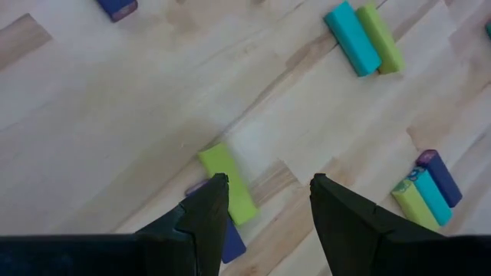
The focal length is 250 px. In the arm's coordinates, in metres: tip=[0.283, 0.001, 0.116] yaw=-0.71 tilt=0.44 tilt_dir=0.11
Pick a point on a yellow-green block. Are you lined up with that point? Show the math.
Yellow-green block: pixel (215, 157)
Where the gripper would land: (219, 158)
Gap right in the image ≈ -0.003 m
Gap up in the image ≈ 0.001 m
Image right, in the arm's axes = (cos(yaw), sin(yaw)) = (cos(-0.71), sin(-0.71)) = (0.758, -0.652)
Image up, in the arm's axes = (-sin(yaw), cos(yaw)) = (0.652, 0.758)
Move = gap right × image right + gap up × image up = -0.003 × (0.758, -0.652) + 0.001 × (0.652, 0.758) = (-0.002, 0.003) m
Goal = tip + move = (0.283, 0.001) + (-0.002, 0.003) = (0.281, 0.004) m
Distance to move = √((-0.002)² + 0.003²) = 0.004 m
Lined up (within 0.02 m)? 0.004 < 0.02, so yes
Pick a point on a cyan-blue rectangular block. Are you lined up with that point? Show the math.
Cyan-blue rectangular block: pixel (341, 20)
Where the gripper would land: (219, 158)
Gap right in the image ≈ 0.122 m
Gap up in the image ≈ 0.135 m
Image right, in the arm's axes = (cos(yaw), sin(yaw)) = (cos(-0.71), sin(-0.71)) = (0.758, -0.652)
Image up, in the arm's axes = (-sin(yaw), cos(yaw)) = (0.652, 0.758)
Move = gap right × image right + gap up × image up = 0.122 × (0.758, -0.652) + 0.135 × (0.652, 0.758) = (0.180, 0.023) m
Goal = tip + move = (0.283, 0.001) + (0.180, 0.023) = (0.463, 0.024) m
Distance to move = √(0.180² + 0.023²) = 0.181 m
Lined up (within 0.02 m)? 0.181 ≥ 0.02, so no
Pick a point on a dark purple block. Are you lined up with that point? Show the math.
Dark purple block: pixel (430, 161)
Where the gripper would land: (219, 158)
Gap right in the image ≈ 0.251 m
Gap up in the image ≈ -0.011 m
Image right, in the arm's axes = (cos(yaw), sin(yaw)) = (cos(-0.71), sin(-0.71)) = (0.758, -0.652)
Image up, in the arm's axes = (-sin(yaw), cos(yaw)) = (0.652, 0.758)
Move = gap right × image right + gap up × image up = 0.251 × (0.758, -0.652) + (-0.011) × (0.652, 0.758) = (0.183, -0.172) m
Goal = tip + move = (0.283, 0.001) + (0.183, -0.172) = (0.466, -0.171) m
Distance to move = √(0.183² + (-0.172)²) = 0.251 m
Lined up (within 0.02 m)? 0.251 ≥ 0.02, so no
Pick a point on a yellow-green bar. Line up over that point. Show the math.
Yellow-green bar: pixel (406, 195)
Where the gripper would land: (219, 158)
Gap right in the image ≈ 0.219 m
Gap up in the image ≈ -0.049 m
Image right, in the arm's axes = (cos(yaw), sin(yaw)) = (cos(-0.71), sin(-0.71)) = (0.758, -0.652)
Image up, in the arm's axes = (-sin(yaw), cos(yaw)) = (0.652, 0.758)
Move = gap right × image right + gap up × image up = 0.219 × (0.758, -0.652) + (-0.049) × (0.652, 0.758) = (0.134, -0.180) m
Goal = tip + move = (0.283, 0.001) + (0.134, -0.180) = (0.417, -0.179) m
Distance to move = √(0.134² + (-0.180)²) = 0.224 m
Lined up already (within 0.02 m)? 0.224 ≥ 0.02, so no
